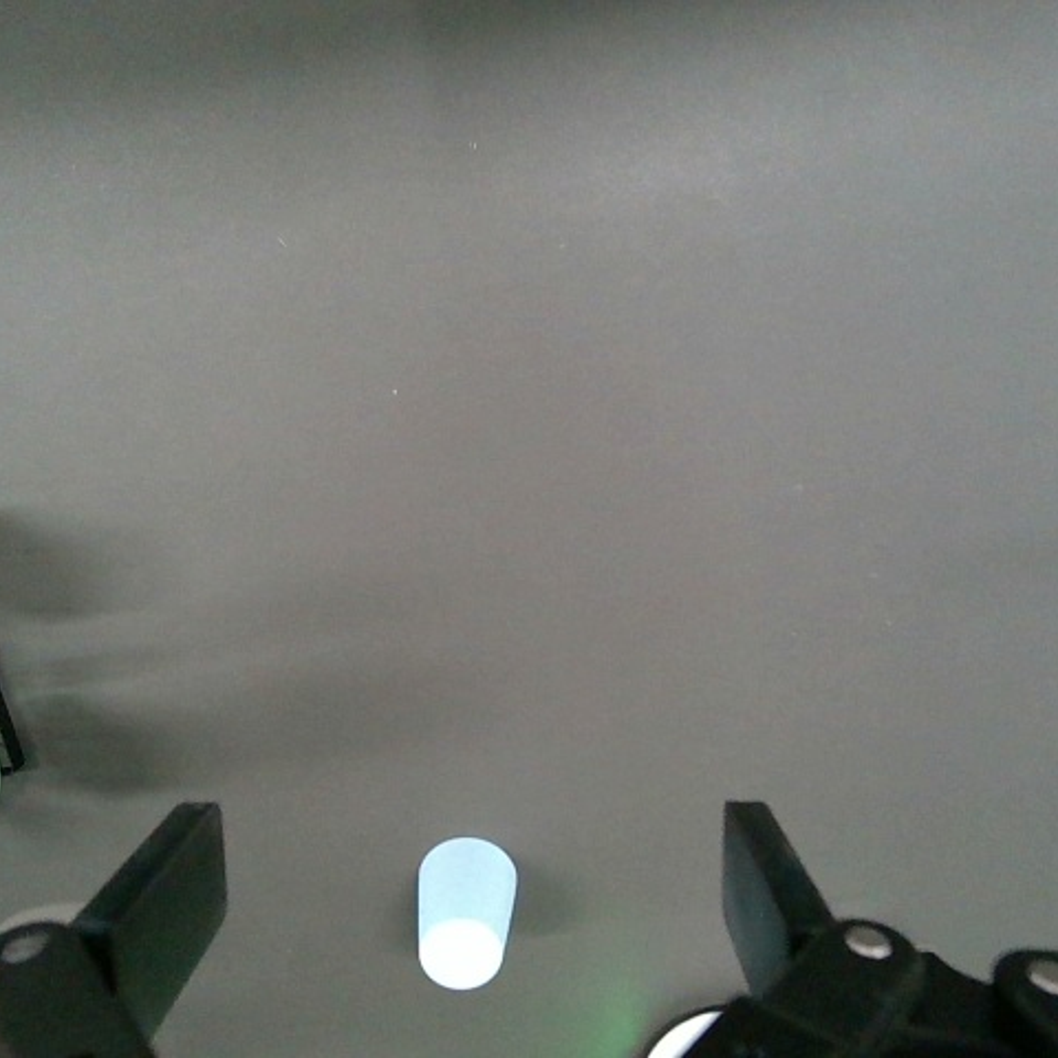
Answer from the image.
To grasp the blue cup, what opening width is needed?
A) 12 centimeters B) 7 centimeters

B

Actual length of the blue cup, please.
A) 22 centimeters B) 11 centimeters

B

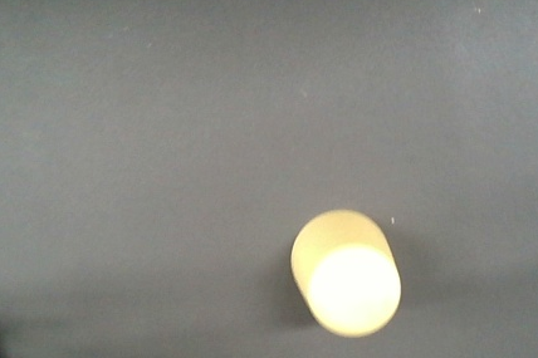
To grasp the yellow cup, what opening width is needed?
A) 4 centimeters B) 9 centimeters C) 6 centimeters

C

